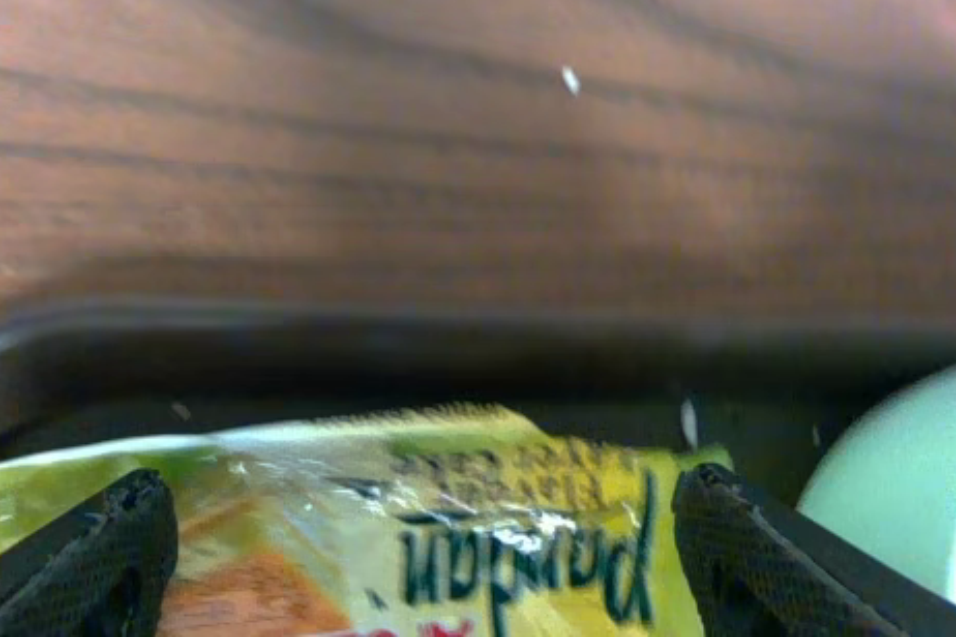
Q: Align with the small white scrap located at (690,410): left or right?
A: Right
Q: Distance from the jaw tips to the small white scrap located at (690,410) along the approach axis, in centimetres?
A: 3.0 cm
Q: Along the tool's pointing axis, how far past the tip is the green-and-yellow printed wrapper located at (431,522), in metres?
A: 0.006 m
